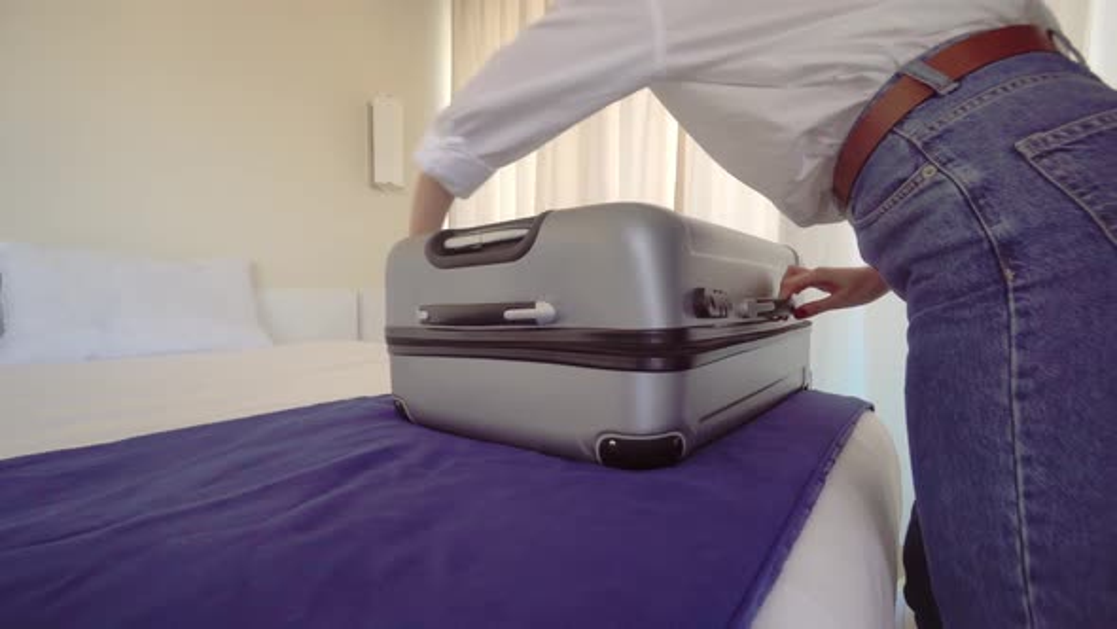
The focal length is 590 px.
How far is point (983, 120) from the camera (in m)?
0.711
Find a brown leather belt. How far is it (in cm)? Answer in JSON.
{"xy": [922, 91], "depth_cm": 77.4}
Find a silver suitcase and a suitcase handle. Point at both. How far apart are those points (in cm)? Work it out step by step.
Silver suitcase: at (591, 332), depth ≈ 84.2 cm
Suitcase handle: at (489, 313), depth ≈ 92.6 cm
Offset in the image plane ≈ 15.8 cm
Depth offset = 92.6 - 84.2 = 8.4 cm
Distance = √(offset in the image plane² + depth offset²) = √(15.8² + 8.4²) = 17.9 cm
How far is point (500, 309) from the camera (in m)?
0.914
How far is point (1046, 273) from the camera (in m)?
0.635
